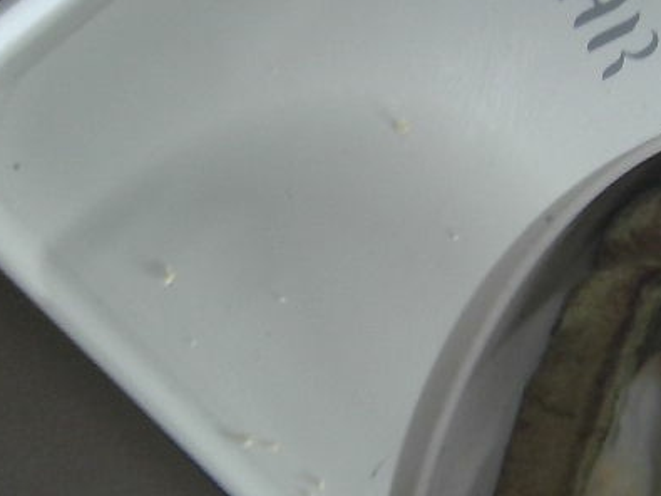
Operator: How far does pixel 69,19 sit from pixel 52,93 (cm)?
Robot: about 2 centimetres
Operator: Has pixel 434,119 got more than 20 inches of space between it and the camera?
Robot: no
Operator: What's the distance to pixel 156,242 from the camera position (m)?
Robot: about 0.21 metres
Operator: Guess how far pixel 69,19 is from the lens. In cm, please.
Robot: about 19 centimetres
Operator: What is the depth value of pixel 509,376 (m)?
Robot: about 0.17 metres
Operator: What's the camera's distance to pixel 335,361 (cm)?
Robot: about 24 centimetres
